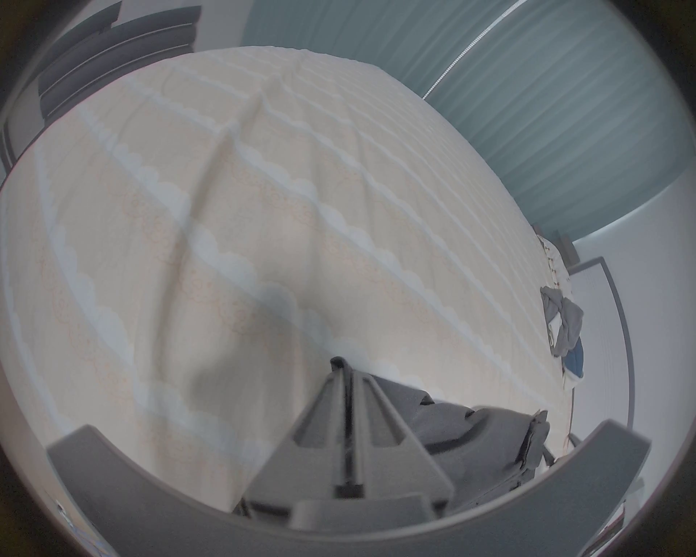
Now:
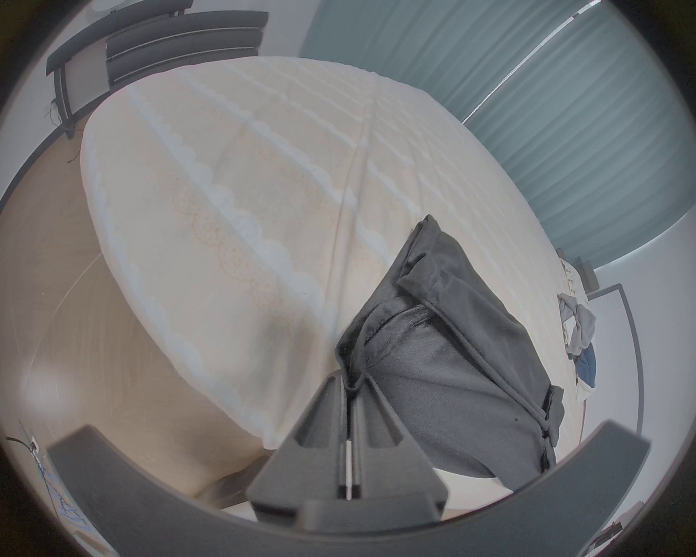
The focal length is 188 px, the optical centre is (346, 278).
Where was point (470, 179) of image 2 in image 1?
[430, 177]
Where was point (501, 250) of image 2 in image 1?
[474, 288]
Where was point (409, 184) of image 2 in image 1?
[291, 250]
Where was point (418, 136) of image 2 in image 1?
[344, 126]
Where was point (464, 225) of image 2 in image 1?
[412, 283]
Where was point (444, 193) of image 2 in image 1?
[378, 229]
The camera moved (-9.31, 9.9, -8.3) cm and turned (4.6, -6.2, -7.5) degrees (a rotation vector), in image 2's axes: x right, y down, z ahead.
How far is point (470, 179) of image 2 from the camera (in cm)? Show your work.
Match in image 1: (430, 177)
Lens distortion: too large to triangulate
Depth by eye ≈ 33.1 cm
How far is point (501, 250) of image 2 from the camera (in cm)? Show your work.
Match in image 1: (474, 288)
Lens distortion: too large to triangulate
Depth by eye ≈ 26.9 cm
